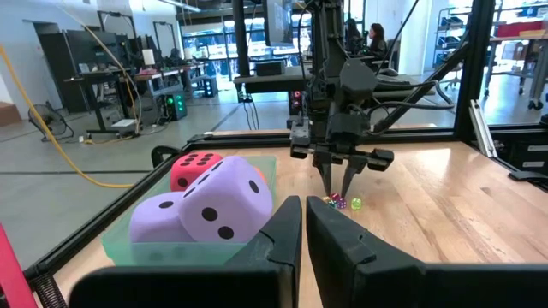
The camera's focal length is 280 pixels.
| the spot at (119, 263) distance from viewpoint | 13 inches |
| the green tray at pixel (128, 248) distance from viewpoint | 12 inches |
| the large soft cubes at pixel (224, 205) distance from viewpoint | 12 inches |
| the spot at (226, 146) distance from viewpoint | 31 inches |
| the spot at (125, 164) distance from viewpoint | 114 inches |
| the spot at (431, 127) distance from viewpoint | 30 inches |
